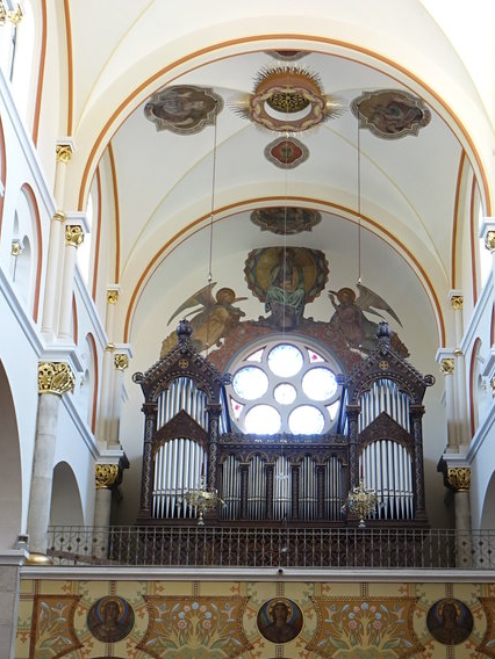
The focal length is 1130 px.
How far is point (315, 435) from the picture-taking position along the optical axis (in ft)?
84.3

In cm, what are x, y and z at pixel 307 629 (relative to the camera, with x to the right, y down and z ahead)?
(94, 476, 1747)

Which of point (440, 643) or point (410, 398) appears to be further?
point (410, 398)

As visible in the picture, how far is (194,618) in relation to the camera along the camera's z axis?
1763 cm

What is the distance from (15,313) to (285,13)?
8.41m

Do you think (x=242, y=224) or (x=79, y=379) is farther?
(x=242, y=224)

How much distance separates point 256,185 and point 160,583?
12.4 m

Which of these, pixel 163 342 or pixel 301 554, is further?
pixel 163 342

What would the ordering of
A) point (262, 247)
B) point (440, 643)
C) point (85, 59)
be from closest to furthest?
point (440, 643), point (85, 59), point (262, 247)

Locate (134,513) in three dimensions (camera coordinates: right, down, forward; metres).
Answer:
(-2.62, 4.25, 25.90)

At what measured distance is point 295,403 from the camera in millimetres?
28173

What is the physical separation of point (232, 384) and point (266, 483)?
14.6ft

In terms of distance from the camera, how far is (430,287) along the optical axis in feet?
86.4

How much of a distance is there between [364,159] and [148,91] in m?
6.47

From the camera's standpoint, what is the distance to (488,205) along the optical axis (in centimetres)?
2027

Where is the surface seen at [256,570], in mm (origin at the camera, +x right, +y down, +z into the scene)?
(133, 3855, 17780)

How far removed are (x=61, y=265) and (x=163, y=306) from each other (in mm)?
9550

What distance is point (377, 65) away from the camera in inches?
849

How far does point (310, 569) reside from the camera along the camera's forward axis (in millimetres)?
17645

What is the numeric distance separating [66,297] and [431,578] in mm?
7882

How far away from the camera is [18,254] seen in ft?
58.7

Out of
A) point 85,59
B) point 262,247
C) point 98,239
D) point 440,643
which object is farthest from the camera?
point 262,247

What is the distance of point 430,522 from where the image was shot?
24.5 m
